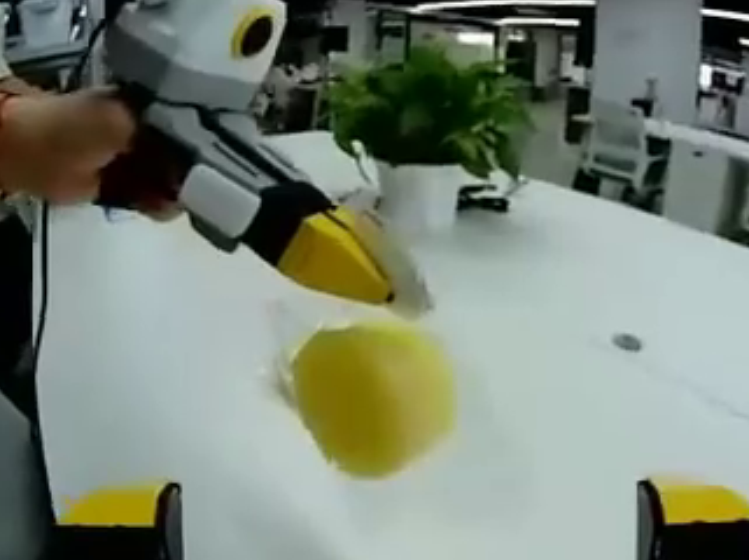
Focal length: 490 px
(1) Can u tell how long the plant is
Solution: 34.5 cm.
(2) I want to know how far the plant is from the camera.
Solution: 74.1 cm.
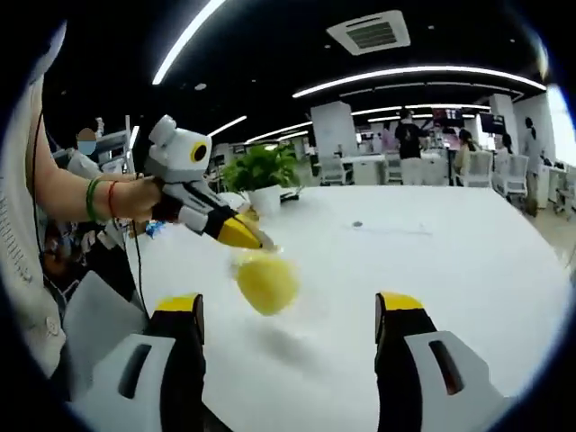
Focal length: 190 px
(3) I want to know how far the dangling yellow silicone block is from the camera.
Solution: 20.8 cm.
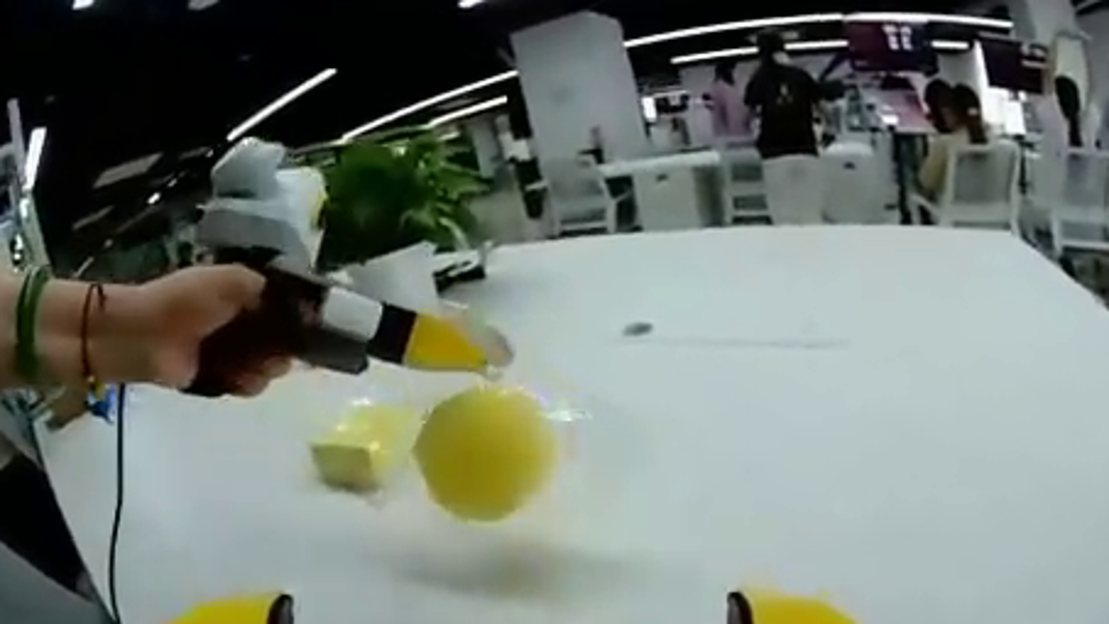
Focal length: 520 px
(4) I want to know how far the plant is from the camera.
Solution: 78.6 cm.
